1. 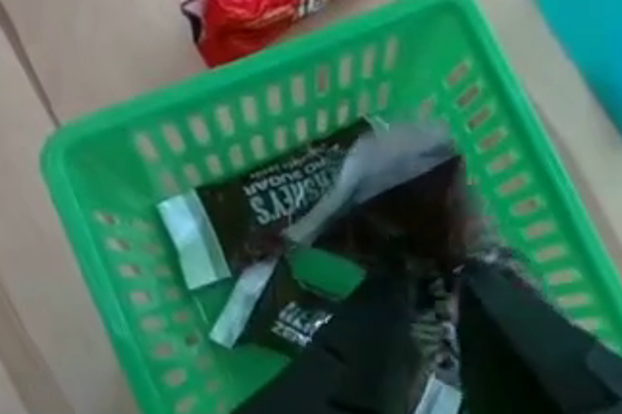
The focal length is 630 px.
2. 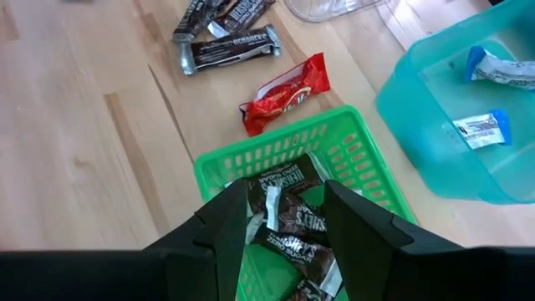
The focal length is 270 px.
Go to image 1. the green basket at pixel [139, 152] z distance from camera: 6.2 inches
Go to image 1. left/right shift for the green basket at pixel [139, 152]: Left: 2.9 inches
